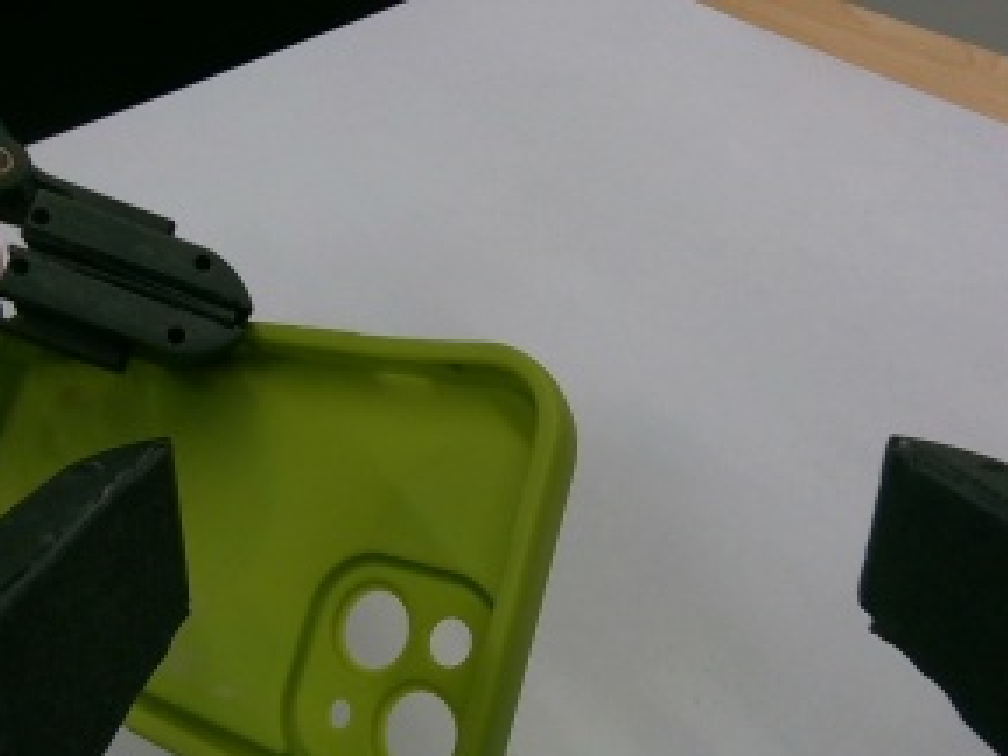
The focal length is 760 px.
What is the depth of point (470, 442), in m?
0.12
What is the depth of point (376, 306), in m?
0.33
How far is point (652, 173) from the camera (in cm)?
36.7
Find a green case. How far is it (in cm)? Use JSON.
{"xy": [379, 449], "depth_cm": 12.9}
